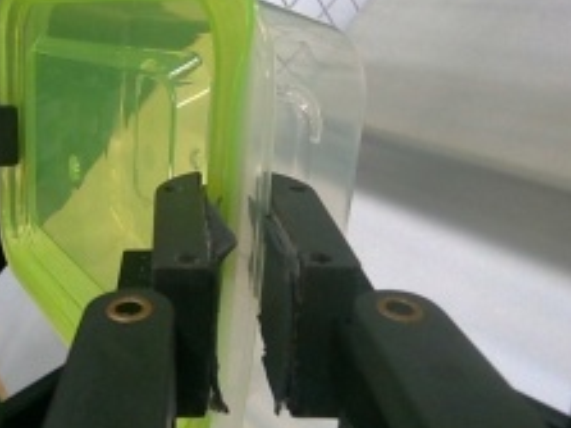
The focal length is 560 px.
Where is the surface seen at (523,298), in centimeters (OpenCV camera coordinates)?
(10.6, 3.8, 27.9)

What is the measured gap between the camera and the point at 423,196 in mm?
332

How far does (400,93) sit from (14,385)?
353 millimetres

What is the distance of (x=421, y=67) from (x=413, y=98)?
0.024m

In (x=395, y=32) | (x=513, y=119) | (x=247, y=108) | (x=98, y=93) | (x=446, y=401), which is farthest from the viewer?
(x=395, y=32)

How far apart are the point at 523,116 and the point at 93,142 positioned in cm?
23.2

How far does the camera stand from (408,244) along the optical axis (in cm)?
32.1

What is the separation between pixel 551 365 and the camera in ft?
0.851

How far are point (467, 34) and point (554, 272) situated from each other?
16.3 cm

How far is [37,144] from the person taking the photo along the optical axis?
206 mm

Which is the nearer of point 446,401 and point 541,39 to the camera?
point 446,401

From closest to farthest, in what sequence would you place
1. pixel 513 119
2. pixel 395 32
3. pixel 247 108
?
pixel 247 108 < pixel 513 119 < pixel 395 32

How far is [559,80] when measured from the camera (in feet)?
1.042

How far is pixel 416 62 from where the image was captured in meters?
0.374

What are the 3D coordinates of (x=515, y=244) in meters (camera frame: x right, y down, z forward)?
(0.109, 0.014, 0.294)

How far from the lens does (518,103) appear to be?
1.059ft

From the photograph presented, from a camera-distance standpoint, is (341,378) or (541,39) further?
(541,39)

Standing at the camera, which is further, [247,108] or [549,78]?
[549,78]

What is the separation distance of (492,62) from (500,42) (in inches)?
0.60

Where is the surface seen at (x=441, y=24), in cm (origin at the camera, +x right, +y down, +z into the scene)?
(9.9, -12.4, 38.0)

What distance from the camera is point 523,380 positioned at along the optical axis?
0.261 m

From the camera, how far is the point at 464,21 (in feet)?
1.220

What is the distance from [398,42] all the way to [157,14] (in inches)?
10.49
